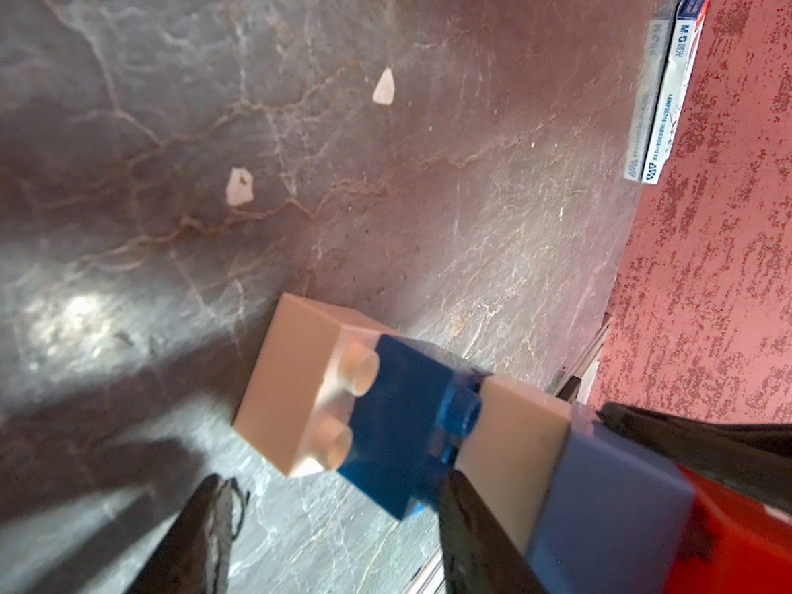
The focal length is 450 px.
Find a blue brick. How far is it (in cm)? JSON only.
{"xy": [416, 414], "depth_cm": 9.9}
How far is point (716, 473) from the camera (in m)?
0.09
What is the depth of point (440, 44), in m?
0.13
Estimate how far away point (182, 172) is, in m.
0.08
